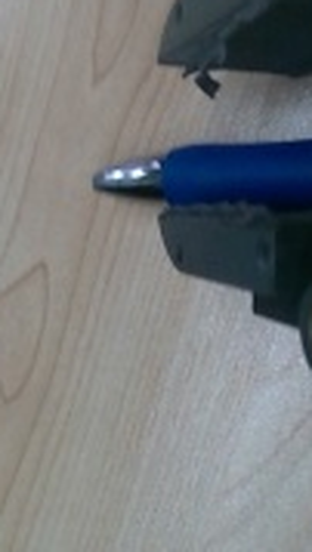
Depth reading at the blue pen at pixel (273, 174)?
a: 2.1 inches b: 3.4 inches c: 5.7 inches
b
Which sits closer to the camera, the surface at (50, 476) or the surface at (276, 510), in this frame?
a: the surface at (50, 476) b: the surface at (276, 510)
b
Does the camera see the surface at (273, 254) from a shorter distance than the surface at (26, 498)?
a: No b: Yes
b
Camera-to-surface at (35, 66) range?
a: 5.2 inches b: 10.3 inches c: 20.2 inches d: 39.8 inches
a
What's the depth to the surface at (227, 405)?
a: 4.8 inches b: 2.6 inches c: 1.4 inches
a
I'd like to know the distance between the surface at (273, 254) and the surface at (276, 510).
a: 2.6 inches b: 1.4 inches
a
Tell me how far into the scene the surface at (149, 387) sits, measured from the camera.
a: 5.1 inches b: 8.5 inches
a
